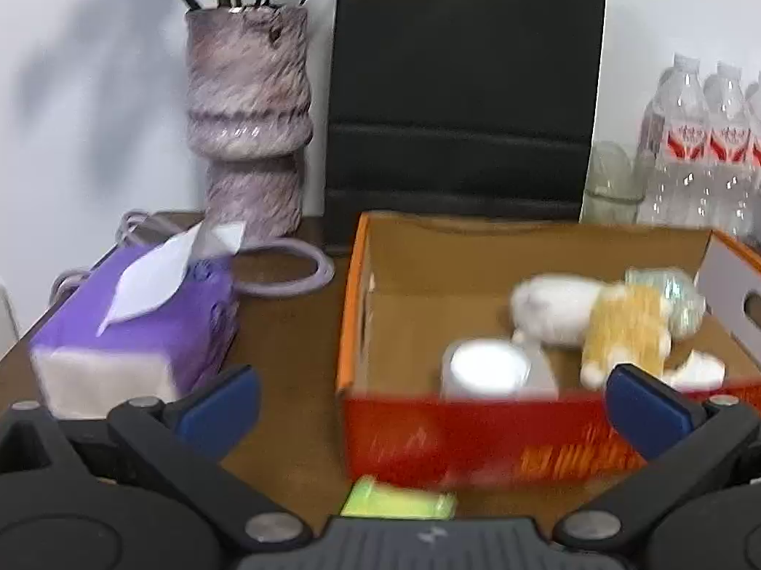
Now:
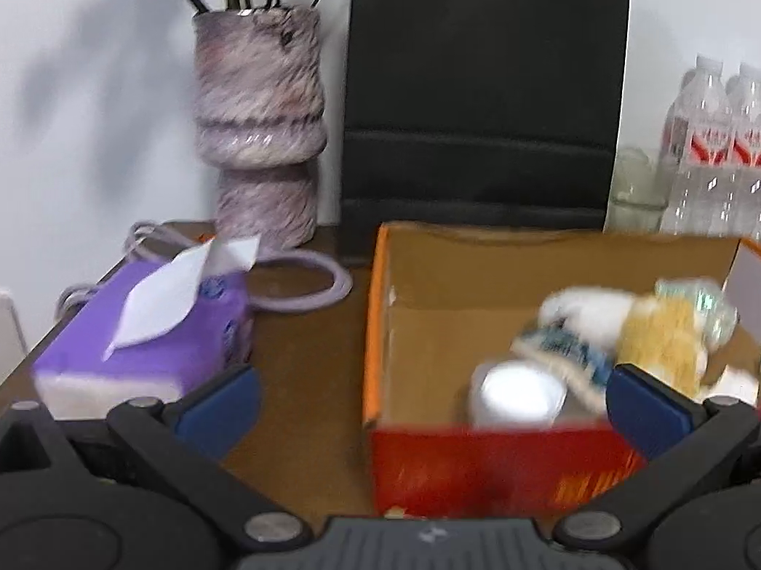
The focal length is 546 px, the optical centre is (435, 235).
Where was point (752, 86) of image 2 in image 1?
[729, 85]
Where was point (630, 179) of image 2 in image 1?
[608, 174]
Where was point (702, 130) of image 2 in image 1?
[678, 127]
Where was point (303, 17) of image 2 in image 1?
[291, 14]
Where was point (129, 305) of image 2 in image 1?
[120, 287]
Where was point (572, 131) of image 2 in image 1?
[549, 127]
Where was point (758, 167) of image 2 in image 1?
[734, 164]
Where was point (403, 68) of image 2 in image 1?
[386, 64]
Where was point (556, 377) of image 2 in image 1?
[525, 355]
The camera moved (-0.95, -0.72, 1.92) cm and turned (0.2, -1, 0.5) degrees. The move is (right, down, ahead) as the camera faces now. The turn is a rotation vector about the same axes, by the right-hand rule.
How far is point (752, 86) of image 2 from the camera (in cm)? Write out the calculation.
Same point in image 1: (729, 85)
Lens distortion: too large to triangulate
Depth by eye ≈ 54.3 cm
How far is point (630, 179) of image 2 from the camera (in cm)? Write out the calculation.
Same point in image 1: (608, 174)
Lens distortion: too large to triangulate
Depth by eye ≈ 59.4 cm
